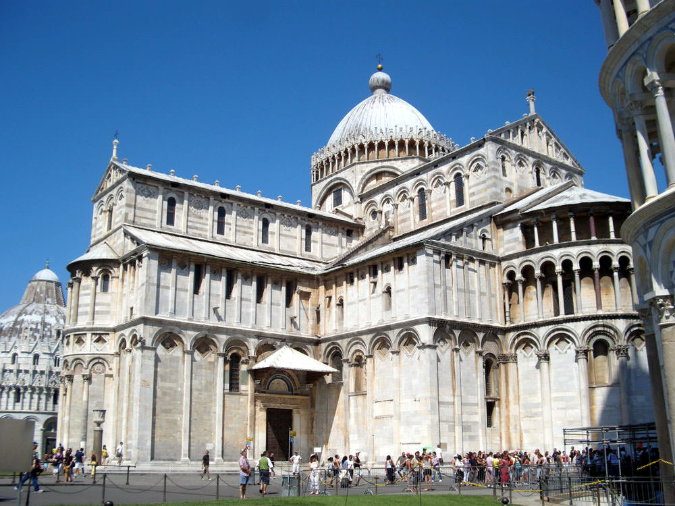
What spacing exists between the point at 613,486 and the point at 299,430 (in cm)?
2231

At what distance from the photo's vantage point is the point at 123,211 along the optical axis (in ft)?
137

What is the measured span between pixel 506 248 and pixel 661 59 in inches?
890

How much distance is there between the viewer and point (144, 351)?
117 feet

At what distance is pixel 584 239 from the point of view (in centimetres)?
3716

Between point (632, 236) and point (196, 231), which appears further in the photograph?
point (196, 231)

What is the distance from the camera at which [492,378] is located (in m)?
38.3

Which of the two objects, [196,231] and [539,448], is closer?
[539,448]

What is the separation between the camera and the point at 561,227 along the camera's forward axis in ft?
127

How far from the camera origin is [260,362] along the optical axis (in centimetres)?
3891

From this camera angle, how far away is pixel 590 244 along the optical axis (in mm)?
36750

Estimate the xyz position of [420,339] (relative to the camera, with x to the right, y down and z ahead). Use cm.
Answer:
(424, 438, 3600)

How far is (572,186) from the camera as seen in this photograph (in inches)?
1705

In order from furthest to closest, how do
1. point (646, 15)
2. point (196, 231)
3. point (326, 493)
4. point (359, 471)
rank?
1. point (196, 231)
2. point (359, 471)
3. point (326, 493)
4. point (646, 15)

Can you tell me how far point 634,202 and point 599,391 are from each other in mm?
18181

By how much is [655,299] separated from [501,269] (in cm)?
2213

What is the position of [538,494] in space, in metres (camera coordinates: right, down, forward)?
(7.32, 8.80, 25.70)

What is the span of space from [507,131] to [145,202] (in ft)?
75.3

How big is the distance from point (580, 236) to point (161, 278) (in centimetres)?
2250

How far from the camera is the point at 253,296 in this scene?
133 ft

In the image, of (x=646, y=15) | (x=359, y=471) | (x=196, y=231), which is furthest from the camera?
(x=196, y=231)

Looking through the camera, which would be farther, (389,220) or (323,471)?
(389,220)

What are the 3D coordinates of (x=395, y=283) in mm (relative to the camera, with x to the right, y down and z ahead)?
(3145, 1674, 38531)
